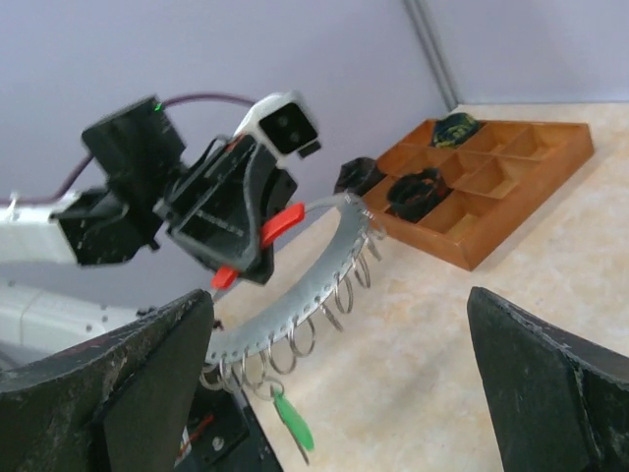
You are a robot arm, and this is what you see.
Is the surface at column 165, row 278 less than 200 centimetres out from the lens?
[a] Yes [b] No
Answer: a
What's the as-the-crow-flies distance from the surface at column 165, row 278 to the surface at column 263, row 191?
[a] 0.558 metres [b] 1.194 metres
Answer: a
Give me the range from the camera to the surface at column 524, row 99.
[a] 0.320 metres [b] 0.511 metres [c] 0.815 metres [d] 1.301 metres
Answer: c
